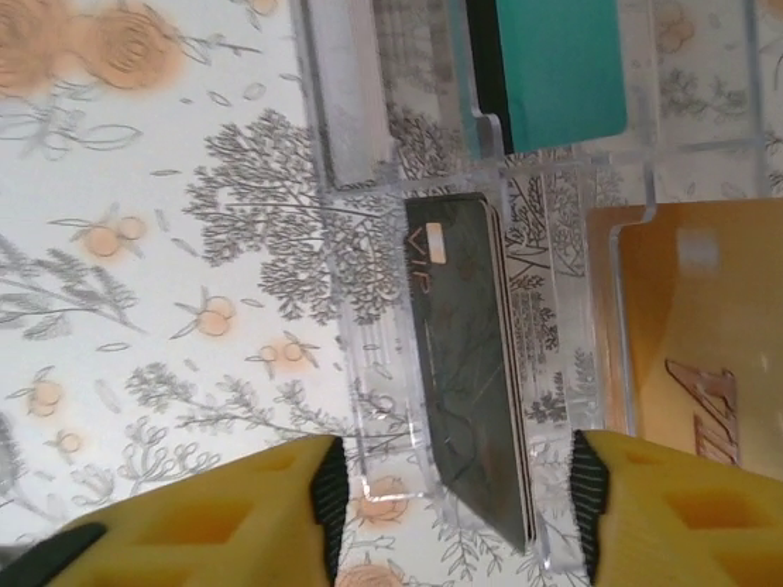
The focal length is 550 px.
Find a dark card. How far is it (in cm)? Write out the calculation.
Pixel: (470, 347)
Opposite edges: (447, 195), (488, 525)
Apparent size = √((488 - 447)² + (525 - 195)²) = 333 px
Real size ≈ 8.9 cm
Distance = focal length · real size / apparent size = 550 · 8.9 / 333 = 14.7 cm
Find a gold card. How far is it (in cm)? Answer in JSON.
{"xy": [744, 347], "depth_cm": 11.0}
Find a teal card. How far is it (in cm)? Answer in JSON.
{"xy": [555, 23], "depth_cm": 12.3}
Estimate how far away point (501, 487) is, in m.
0.14
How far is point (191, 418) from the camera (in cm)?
20.2
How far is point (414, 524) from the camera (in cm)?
21.1
